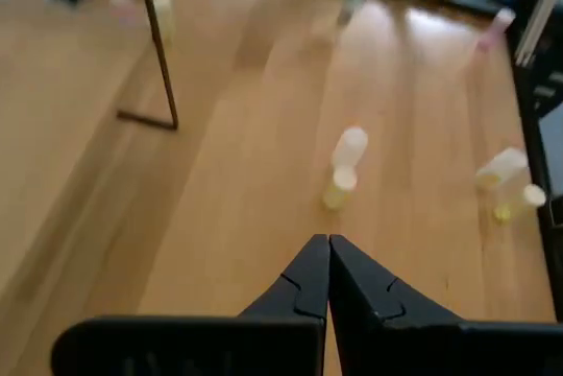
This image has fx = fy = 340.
Side offset from my fingertips to the white-topped bottle at pixel column 352, row 142? No need to be exact.
Answer: right: 0.05 metres
How far should I advance the hand so its fingertips are level with the white cap at pixel column 534, row 193? No need to be exact.
Answer: about 0.29 metres
The white-topped bottle at pixel column 352, row 142: how far in front of the fingers, along the direction the hand points? No need to be exact.
Answer: about 0.29 metres
How far do I need to slide sideways to line up with the white cap at pixel column 534, row 193? No need to be exact.
Answer: right: 0.28 metres
